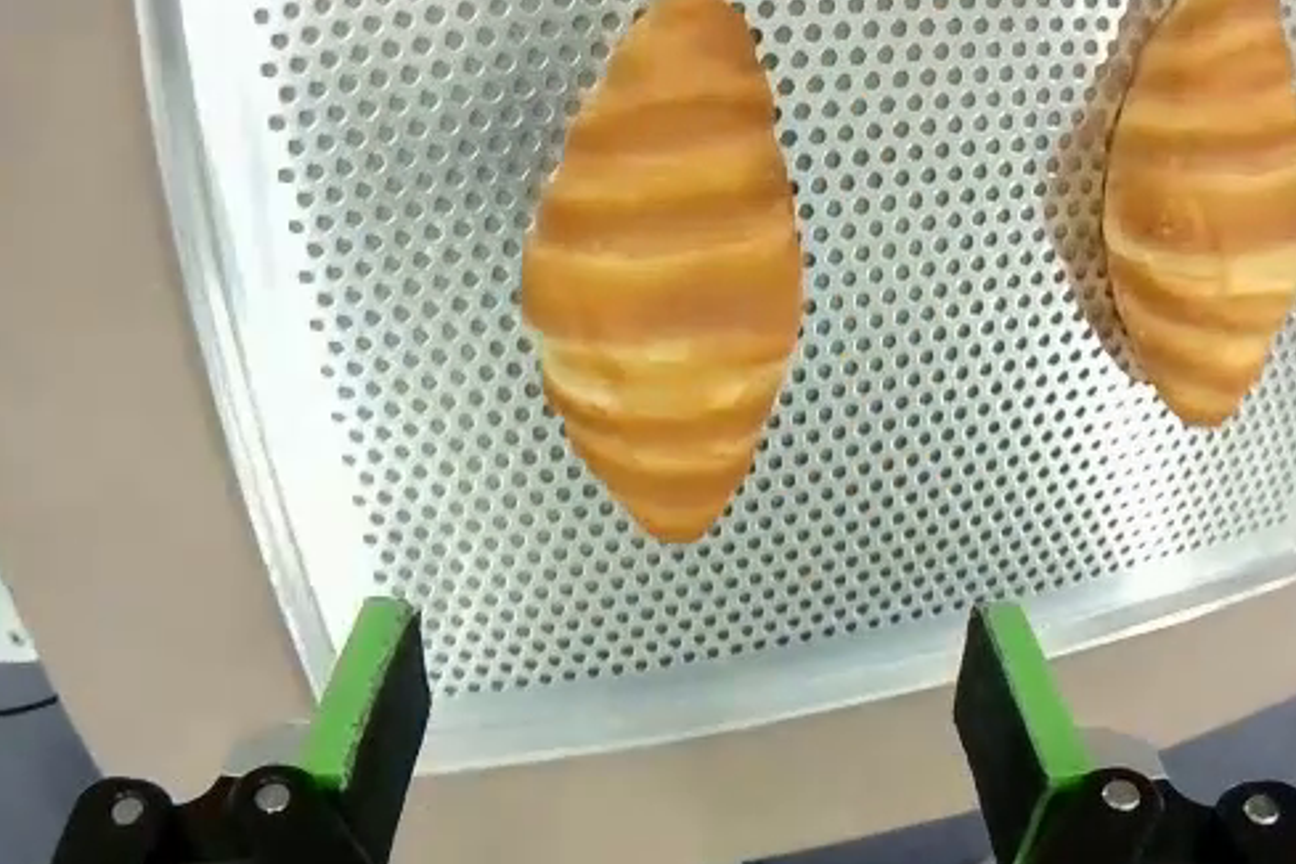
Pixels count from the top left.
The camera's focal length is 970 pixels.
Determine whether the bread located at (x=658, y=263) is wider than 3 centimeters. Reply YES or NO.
YES.
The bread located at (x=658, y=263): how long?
Approx. 11.6 centimeters.
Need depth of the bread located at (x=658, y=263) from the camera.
Approx. 21.6 centimeters.
